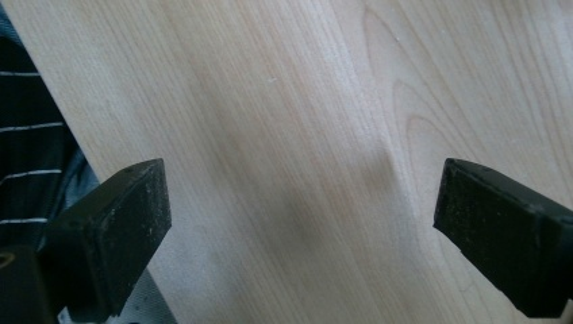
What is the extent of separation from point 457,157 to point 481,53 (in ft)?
0.140

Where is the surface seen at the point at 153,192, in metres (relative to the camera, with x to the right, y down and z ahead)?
(-0.037, 0.009, 0.082)

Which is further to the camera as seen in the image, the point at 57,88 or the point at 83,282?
the point at 57,88

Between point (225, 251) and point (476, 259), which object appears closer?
point (476, 259)

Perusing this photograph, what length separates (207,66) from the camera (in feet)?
0.385

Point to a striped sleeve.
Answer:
(26,135)

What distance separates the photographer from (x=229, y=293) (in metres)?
0.125

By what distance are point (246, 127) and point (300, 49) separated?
0.125 feet

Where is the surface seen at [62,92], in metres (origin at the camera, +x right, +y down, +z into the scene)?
(-0.090, -0.028, 0.118)

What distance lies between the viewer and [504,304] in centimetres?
12.6

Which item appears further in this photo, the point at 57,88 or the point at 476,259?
the point at 57,88

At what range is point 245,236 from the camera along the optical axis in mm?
123

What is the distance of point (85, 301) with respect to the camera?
0.060 m

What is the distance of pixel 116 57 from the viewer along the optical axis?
11.7 centimetres

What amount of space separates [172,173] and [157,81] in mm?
38

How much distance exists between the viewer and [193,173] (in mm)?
121

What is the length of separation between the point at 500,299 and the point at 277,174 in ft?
0.363

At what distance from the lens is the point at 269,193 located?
0.399ft
